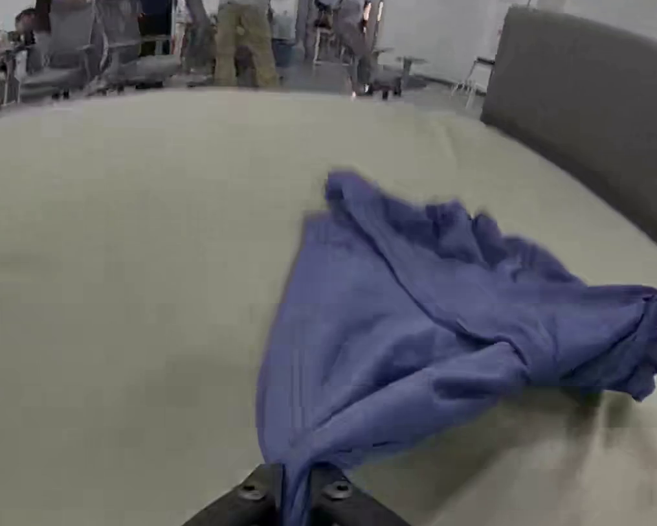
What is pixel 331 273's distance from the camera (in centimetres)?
35.3

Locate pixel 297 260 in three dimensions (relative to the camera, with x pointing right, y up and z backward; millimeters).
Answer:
(-31, 3, -372)

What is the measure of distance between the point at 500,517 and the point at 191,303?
0.946 ft

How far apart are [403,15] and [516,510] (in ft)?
26.247

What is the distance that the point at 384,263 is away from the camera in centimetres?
37.7

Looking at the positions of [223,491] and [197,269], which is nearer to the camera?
[223,491]

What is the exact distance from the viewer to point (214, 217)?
1.371 ft

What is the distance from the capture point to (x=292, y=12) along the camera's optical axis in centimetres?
569.4

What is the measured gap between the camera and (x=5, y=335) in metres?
0.226

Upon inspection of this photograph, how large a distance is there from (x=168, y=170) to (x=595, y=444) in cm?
61.8

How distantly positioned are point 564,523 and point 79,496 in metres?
0.318

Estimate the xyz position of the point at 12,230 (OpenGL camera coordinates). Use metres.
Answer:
(-0.386, 0.053, -0.344)

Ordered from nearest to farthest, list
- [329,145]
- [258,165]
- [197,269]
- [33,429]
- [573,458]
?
1. [33,429]
2. [573,458]
3. [197,269]
4. [258,165]
5. [329,145]

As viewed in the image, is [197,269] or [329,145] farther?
[329,145]

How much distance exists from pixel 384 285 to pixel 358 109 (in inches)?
34.33

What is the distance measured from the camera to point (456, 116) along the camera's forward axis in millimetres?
1275

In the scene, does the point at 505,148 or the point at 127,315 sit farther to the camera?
the point at 505,148

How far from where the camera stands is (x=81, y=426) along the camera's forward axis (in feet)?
0.613

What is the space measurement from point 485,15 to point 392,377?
8.990m

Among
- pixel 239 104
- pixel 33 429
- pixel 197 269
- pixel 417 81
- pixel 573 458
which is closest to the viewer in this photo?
pixel 33 429

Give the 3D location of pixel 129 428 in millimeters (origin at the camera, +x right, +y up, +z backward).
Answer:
(-126, -104, -196)

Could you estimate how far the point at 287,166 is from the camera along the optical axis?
0.581m

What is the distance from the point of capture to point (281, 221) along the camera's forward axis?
1.419ft
